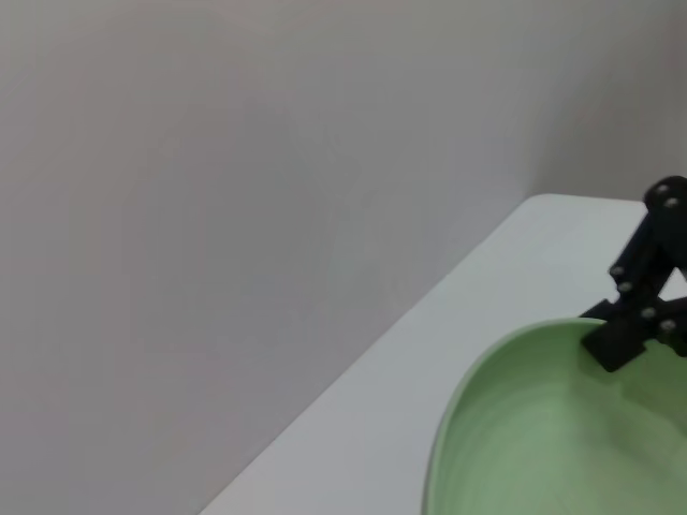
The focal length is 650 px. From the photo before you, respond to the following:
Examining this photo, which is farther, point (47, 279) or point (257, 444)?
point (257, 444)

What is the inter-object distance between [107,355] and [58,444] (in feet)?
0.19

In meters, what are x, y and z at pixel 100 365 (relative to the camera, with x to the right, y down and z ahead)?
(-0.144, 0.064, 0.402)

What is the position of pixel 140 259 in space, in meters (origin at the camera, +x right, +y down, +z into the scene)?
(-0.121, -0.001, 0.407)

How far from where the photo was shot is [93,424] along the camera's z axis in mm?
407

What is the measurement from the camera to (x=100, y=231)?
0.38 metres

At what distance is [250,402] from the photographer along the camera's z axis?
49.6 centimetres

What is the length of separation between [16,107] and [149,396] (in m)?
0.20

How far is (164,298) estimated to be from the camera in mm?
424

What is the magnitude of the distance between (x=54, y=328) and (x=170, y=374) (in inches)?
3.48

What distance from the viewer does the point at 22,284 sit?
36.0cm

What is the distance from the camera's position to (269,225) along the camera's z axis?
1.557 ft

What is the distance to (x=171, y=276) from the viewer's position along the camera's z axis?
424mm

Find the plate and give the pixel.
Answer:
(536, 429)

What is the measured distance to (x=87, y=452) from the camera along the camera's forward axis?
40.8 centimetres

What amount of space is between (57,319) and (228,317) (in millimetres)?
120
